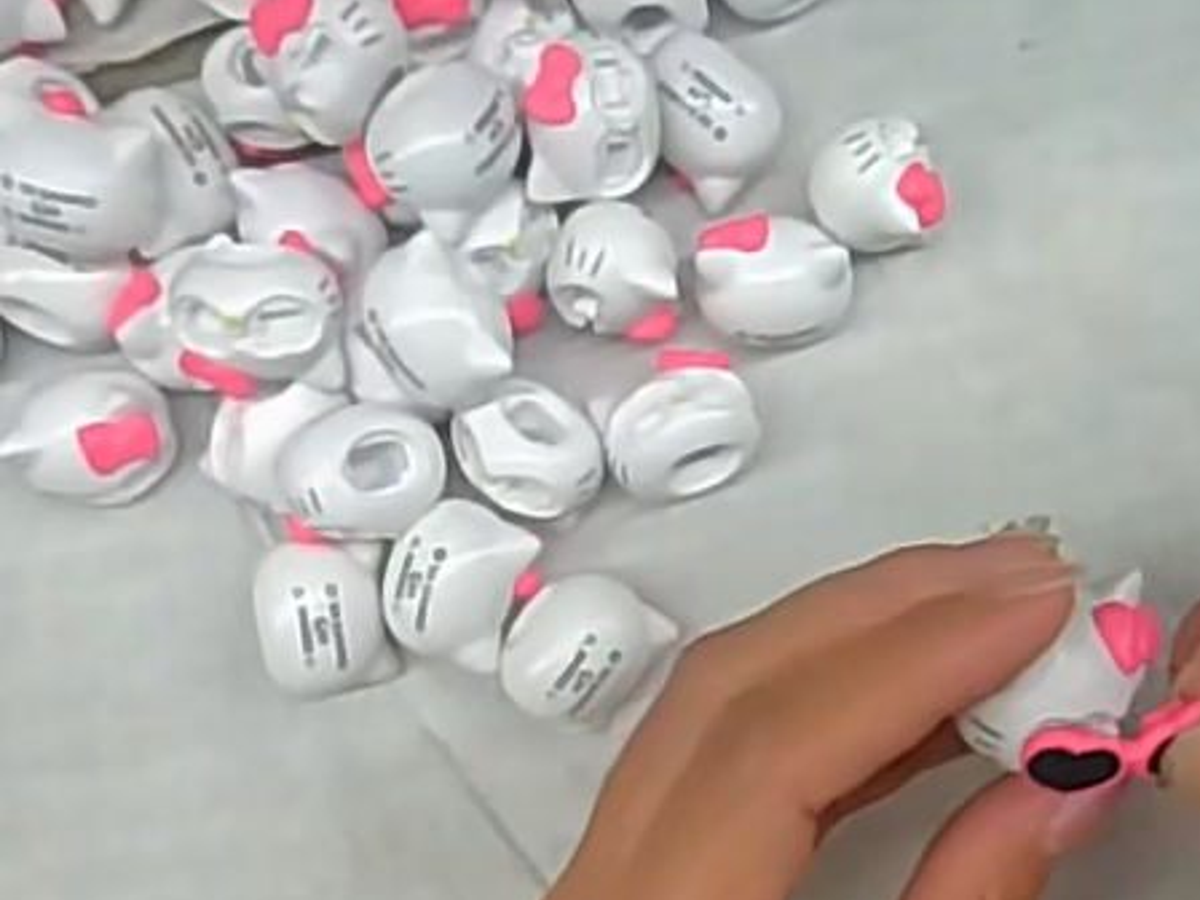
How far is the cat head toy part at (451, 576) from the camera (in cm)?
25.5
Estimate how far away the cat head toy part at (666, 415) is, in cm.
25.9
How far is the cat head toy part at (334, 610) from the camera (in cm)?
25.5
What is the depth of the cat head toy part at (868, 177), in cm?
26.0
